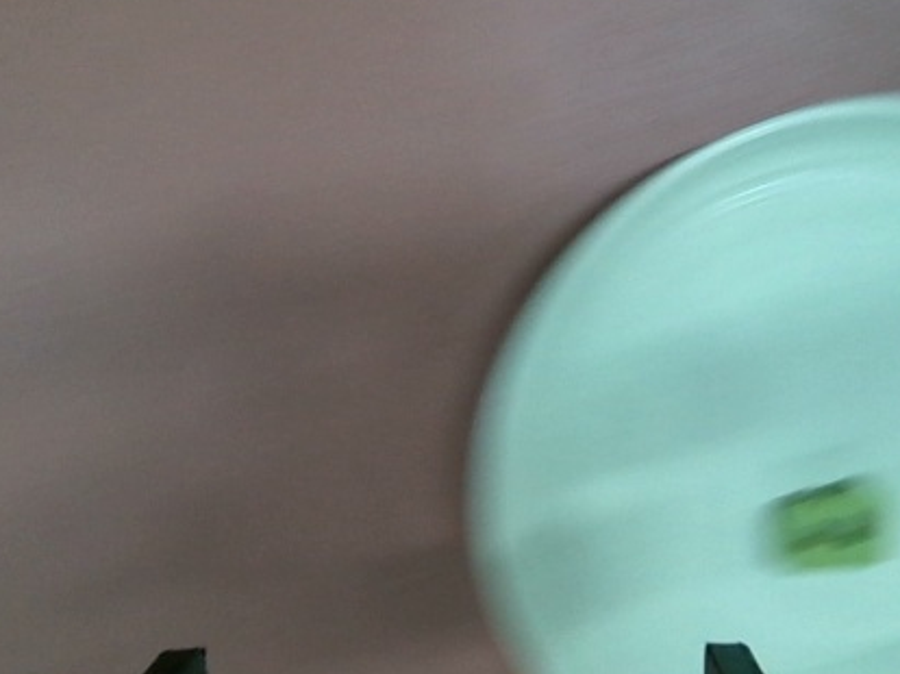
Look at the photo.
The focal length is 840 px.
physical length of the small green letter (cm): 3.4
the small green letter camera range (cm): 23.9
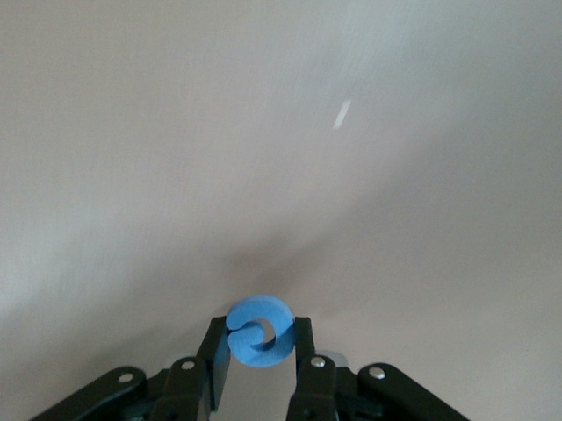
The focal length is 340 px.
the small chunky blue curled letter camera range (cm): 14.7
